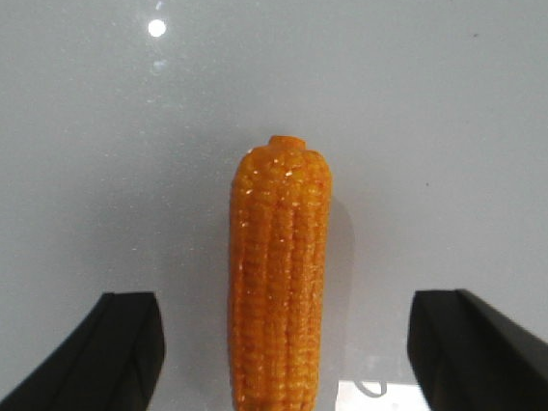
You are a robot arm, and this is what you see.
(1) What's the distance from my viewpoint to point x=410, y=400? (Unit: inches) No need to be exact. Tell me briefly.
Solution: Roughly 9 inches from the viewpoint.
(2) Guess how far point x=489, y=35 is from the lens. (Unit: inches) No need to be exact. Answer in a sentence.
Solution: I'd say 10 inches.
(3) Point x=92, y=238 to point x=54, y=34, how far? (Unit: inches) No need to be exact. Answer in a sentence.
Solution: It's about 4 inches.
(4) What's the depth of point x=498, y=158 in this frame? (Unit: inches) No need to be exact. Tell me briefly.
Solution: Roughly 9 inches from the viewpoint.
